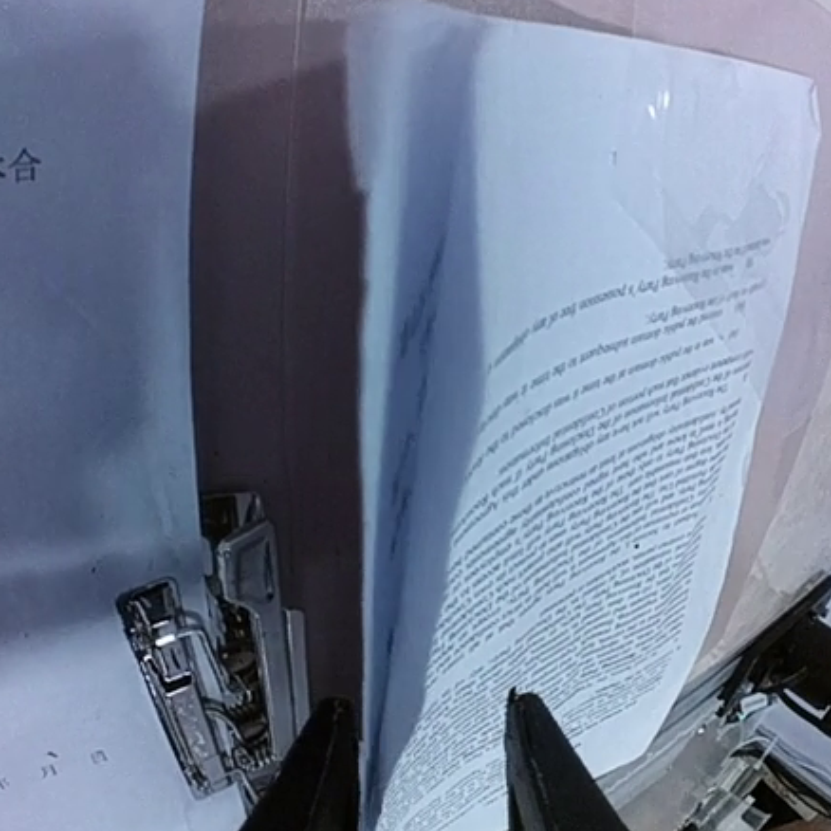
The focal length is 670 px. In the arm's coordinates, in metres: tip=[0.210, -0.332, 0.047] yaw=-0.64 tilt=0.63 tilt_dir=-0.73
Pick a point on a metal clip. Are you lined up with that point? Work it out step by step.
Metal clip: pixel (222, 672)
Where the gripper would land if lowered straight down: (303, 579)
Error right in the picture: about -0.020 m
Error up in the picture: about -0.013 m
Picture right, in the arm's axes = (cos(yaw), sin(yaw)) = (cos(-0.64), sin(-0.64)) = (0.802, -0.597)
Picture up, in the arm's axes = (-sin(yaw), cos(yaw)) = (0.597, 0.802)
Move = error right * picture right + error up * picture up = -0.020 * (0.802, -0.597) + (-0.013) * (0.597, 0.802) = (-0.024, 0.002) m
Target = tip + move = (0.210, -0.332) + (-0.024, 0.002) = (0.186, -0.330) m
Distance to move = sqrt((-0.024)^2 + 0.002^2) = 0.024 m
Lined up (within 0.02 m)? 0.024 >= 0.02, so no
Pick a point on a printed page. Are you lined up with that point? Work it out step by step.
Printed page: pixel (4, 76)
Where the gripper would land if lowered straight down: (303, 579)
Error right in the picture: about -0.031 m
Error up in the picture: about 0.093 m
Picture right, in the arm's axes = (cos(yaw), sin(yaw)) = (cos(-0.64), sin(-0.64)) = (0.802, -0.597)
Picture up, in the arm's axes = (-sin(yaw), cos(yaw)) = (0.597, 0.802)
Move = error right * picture right + error up * picture up = -0.031 * (0.802, -0.597) + 0.093 * (0.597, 0.802) = (0.031, 0.093) m
Target = tip + move = (0.210, -0.332) + (0.031, 0.093) = (0.241, -0.239) m
Distance to move = sqrt(0.031^2 + 0.093^2) = 0.098 m
Lined up (within 0.02 m)? 0.098 >= 0.02, so no
